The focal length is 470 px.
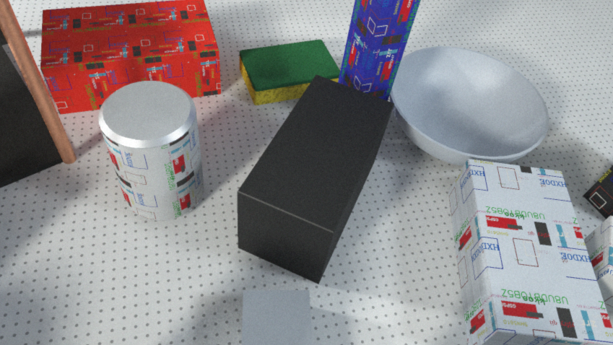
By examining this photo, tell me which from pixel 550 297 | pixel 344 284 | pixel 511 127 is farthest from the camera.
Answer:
pixel 511 127

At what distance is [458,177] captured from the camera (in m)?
0.467

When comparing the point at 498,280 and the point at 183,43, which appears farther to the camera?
the point at 183,43

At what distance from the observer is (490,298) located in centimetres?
36.4

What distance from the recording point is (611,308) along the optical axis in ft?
1.363

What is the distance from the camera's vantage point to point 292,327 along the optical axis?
0.358 m

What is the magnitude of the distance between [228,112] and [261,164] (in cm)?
17.3

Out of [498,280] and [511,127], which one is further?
[511,127]

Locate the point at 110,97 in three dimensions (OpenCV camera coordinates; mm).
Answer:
(-155, -59, 375)

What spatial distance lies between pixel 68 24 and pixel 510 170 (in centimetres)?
47.1

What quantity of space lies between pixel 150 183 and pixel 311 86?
6.60 inches

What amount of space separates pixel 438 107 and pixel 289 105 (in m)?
0.180

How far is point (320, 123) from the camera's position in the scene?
41.2 centimetres

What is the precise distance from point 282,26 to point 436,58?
0.212 metres

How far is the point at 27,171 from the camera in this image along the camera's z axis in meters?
0.447

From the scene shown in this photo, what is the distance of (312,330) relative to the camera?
1.276ft

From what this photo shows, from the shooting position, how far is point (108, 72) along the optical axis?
0.479m

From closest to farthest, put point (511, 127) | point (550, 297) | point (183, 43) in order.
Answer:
point (550, 297) → point (183, 43) → point (511, 127)

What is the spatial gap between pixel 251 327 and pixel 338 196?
0.387 feet

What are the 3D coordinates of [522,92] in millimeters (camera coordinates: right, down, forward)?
(247, -92, 541)

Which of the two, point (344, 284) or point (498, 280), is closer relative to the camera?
point (498, 280)

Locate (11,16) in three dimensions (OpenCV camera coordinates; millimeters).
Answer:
(-211, -112, 339)

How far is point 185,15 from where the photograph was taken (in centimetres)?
52.8
